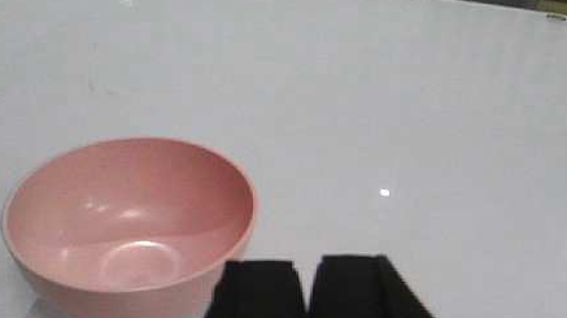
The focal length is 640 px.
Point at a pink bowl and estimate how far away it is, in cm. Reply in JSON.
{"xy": [123, 227], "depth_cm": 40.0}
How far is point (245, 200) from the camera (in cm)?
37.8
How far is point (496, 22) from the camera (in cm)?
79.8
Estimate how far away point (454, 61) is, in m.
0.691
